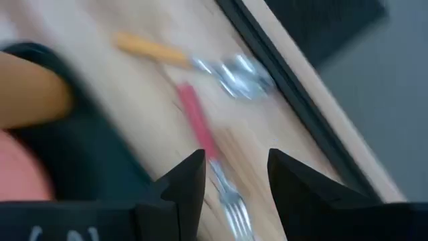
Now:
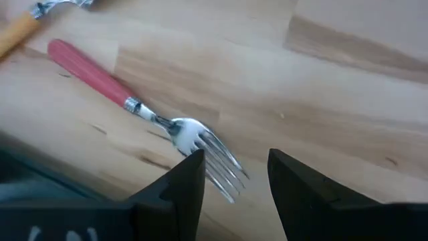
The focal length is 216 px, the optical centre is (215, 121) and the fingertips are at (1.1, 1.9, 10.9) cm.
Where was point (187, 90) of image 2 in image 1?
[243, 173]
